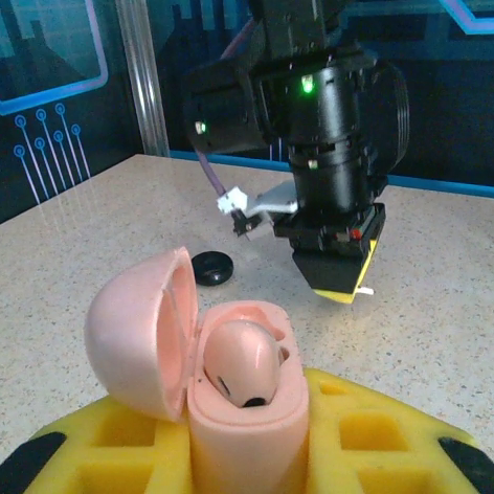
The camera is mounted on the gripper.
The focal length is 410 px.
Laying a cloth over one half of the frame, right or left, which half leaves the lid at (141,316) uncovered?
Right
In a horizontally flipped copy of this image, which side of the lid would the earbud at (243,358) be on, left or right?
Left
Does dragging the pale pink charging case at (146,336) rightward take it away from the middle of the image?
No
